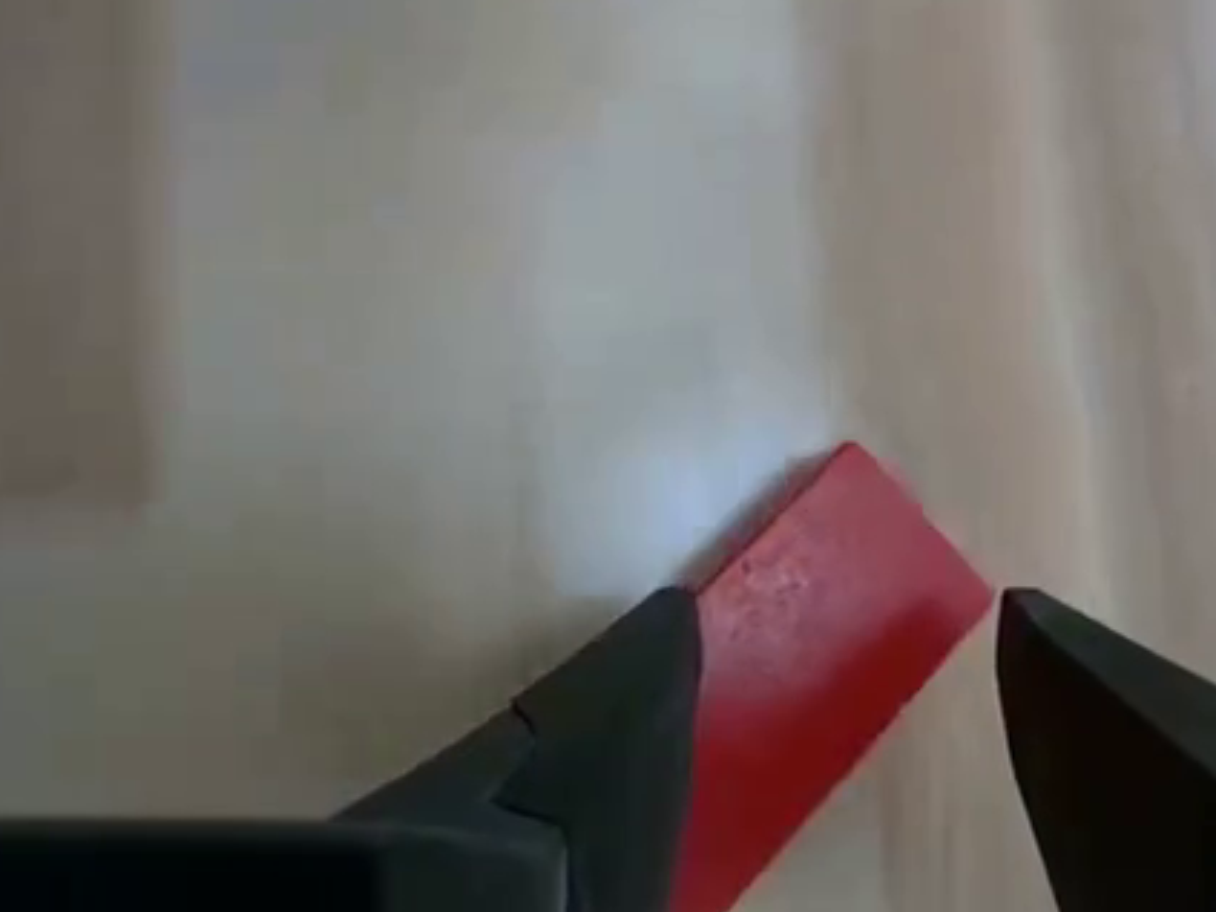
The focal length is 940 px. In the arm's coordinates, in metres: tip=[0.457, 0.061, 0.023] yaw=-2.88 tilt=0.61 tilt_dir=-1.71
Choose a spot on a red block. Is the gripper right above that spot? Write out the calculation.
Red block: at (812, 657)
Where the gripper would land: (811, 637)
Error right in the picture ≈ 0.000 m
Error up in the picture ≈ -0.003 m
Picture right, in the arm's axes = (cos(yaw), sin(yaw)) = (cos(-2.88), sin(-2.88)) = (-0.966, -0.259)
Picture up, in the arm's axes = (-sin(yaw), cos(yaw)) = (0.259, -0.966)
Move = error right × picture right + error up × picture up = 0.000 × (-0.966, -0.259) + (-0.003) × (0.259, -0.966) = (-0.001, 0.003) m
Goal = tip + move = (0.457, 0.061) + (-0.001, 0.003) = (0.456, 0.064) m
Distance to move = √((-0.001)² + 0.003²) = 0.003 m
Lined up (within 0.02 m)? 0.003 < 0.02, so yes
